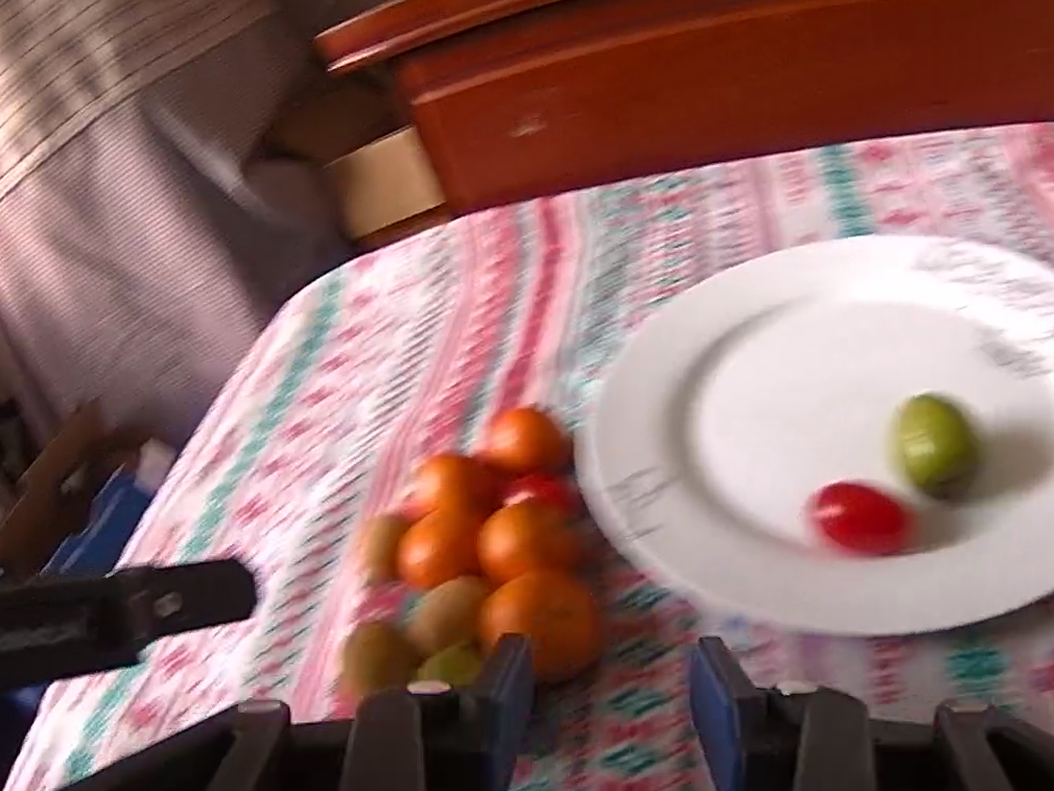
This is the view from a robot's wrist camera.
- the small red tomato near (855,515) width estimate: 0.8 in
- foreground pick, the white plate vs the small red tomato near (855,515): The small red tomato
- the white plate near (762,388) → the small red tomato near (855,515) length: 3.5 in
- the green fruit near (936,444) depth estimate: 8.3 in
